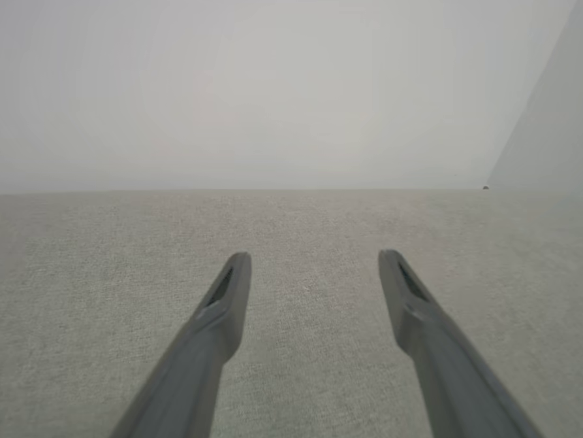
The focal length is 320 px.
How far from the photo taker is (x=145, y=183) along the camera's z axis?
495 millimetres

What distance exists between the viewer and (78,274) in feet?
0.81

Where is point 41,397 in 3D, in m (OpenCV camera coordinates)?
(-0.131, 0.093, 0.174)

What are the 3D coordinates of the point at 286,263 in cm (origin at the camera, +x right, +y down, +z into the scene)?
(-0.4, 3.7, 27.3)

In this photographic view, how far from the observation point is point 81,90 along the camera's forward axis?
0.41 meters

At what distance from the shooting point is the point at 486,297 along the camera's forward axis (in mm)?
256

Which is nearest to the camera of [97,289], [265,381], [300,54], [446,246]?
[265,381]

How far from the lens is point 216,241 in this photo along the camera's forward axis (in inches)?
11.39

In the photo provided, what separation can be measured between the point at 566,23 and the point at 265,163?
60.0cm

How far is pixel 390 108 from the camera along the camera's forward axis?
530mm

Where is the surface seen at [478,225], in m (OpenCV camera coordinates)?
(0.214, 0.008, 0.355)

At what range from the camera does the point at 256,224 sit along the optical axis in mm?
317

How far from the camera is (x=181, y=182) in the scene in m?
0.51

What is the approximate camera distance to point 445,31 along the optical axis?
1.558 ft

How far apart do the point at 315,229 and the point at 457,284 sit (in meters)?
0.14

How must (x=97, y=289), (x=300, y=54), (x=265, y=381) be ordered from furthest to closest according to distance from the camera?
(x=300, y=54) → (x=97, y=289) → (x=265, y=381)

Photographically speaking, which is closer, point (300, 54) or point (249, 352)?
point (249, 352)

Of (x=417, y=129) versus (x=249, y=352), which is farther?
(x=417, y=129)

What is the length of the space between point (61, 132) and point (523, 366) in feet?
1.81

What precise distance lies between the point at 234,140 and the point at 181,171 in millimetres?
92

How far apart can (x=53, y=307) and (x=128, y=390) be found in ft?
0.29

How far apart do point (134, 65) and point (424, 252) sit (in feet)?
1.34

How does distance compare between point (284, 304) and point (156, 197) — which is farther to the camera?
point (156, 197)
